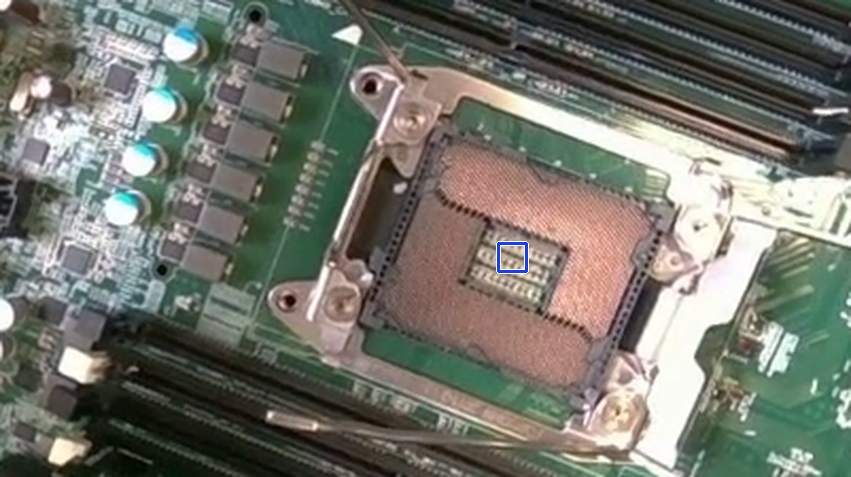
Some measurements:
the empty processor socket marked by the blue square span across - 6 centimeters
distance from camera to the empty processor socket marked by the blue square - 20 centimeters
